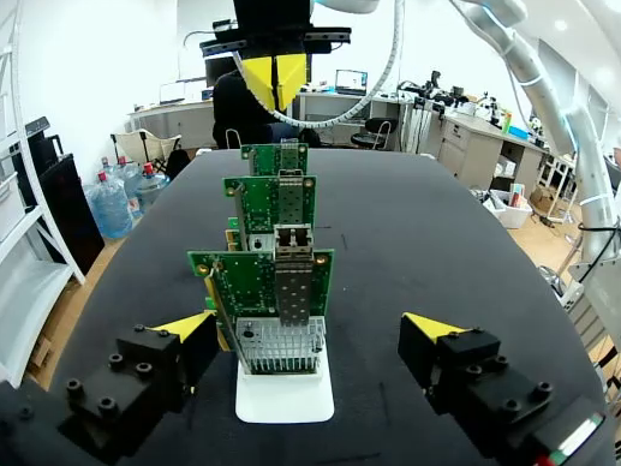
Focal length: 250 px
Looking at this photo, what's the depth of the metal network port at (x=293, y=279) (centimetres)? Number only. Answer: 9.6
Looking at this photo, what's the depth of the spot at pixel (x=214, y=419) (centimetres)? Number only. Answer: 15.5
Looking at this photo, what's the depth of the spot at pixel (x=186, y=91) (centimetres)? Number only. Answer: 217.9
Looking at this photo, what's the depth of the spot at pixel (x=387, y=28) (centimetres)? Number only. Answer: 207.9
